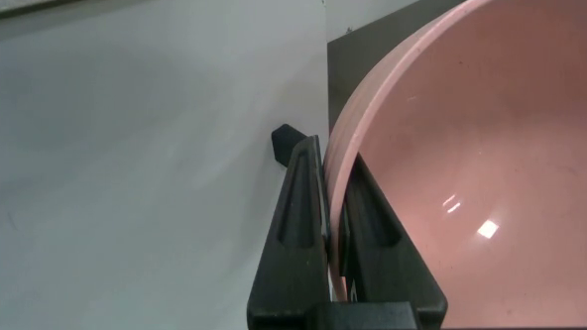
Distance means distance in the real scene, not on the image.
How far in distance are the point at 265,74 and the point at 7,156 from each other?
0.264ft

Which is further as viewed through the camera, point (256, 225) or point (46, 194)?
point (256, 225)

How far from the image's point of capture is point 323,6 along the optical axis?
131 millimetres

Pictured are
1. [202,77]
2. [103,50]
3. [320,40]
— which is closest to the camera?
[103,50]

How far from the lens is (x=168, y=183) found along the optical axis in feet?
0.385

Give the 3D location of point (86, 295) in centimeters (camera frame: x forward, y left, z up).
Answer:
(11.6, 7.4, -4.7)

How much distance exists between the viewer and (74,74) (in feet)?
0.267

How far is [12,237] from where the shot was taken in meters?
0.088

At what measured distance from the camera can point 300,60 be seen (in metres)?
0.134

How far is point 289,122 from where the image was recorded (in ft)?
0.484

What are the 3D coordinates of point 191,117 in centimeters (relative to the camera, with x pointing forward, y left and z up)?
(11.1, 3.4, 1.6)

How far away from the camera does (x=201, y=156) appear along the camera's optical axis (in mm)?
122

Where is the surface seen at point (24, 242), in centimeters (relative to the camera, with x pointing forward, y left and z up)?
(9.1, 7.5, -2.2)

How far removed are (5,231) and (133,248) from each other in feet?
0.132

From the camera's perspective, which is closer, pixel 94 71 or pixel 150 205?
pixel 94 71

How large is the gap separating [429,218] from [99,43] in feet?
0.453

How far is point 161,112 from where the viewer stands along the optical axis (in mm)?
103

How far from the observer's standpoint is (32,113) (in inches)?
3.10

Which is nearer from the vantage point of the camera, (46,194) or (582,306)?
(46,194)

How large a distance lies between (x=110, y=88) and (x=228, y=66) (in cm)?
3.8

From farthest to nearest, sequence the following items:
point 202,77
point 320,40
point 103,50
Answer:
point 320,40
point 202,77
point 103,50

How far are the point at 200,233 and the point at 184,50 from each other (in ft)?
0.258
